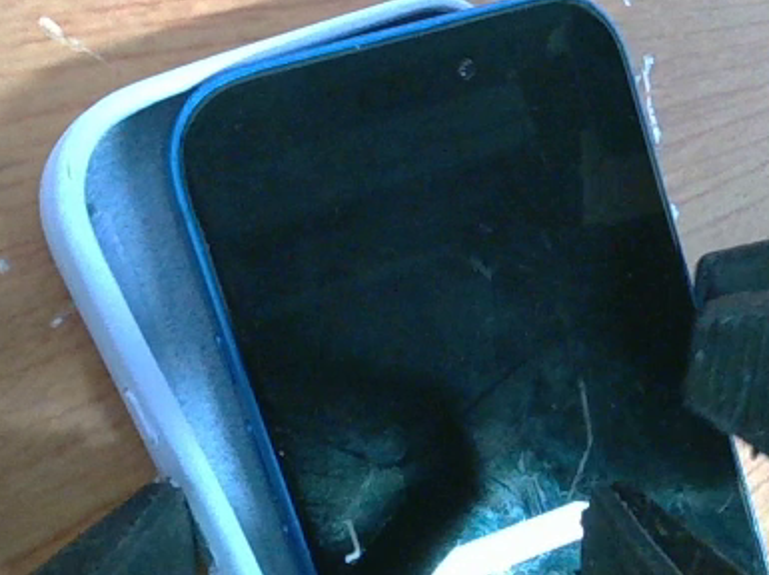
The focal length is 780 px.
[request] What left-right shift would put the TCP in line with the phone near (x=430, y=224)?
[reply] The off-center distance of the phone near (x=430, y=224) from the gripper centerline is 0.5 cm to the right.
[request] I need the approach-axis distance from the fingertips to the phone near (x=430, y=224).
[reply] Measured along the approach axis, the fingertips are short of the phone near (x=430, y=224) by 2.4 cm.
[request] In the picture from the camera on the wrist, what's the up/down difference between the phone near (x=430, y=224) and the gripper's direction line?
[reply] In the gripper's frame, the phone near (x=430, y=224) sits relative to its pointing line, up or down, at 3.1 cm up.
